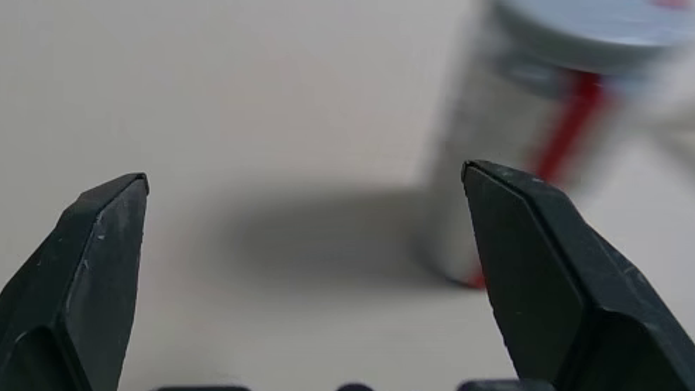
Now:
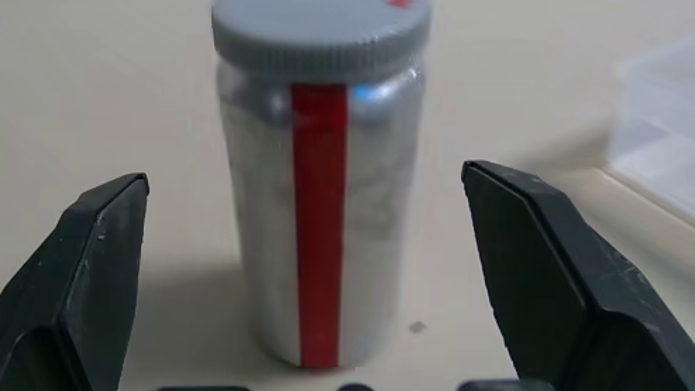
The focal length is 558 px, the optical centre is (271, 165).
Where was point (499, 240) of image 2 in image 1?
on the gripper
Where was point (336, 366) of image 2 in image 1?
hidden
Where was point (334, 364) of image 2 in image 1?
hidden
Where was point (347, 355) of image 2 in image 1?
hidden
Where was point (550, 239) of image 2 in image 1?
on the gripper
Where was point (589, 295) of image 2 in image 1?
on the gripper
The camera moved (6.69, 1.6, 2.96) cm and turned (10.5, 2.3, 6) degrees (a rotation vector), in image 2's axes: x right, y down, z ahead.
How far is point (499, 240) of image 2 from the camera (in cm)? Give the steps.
Same point in image 1: it moves with the camera, so can't triangulate
Estimated depth ≈ 10.6 cm
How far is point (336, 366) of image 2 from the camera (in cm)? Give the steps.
Same point in image 1: hidden, so can't triangulate
Estimated depth ≈ 17.8 cm
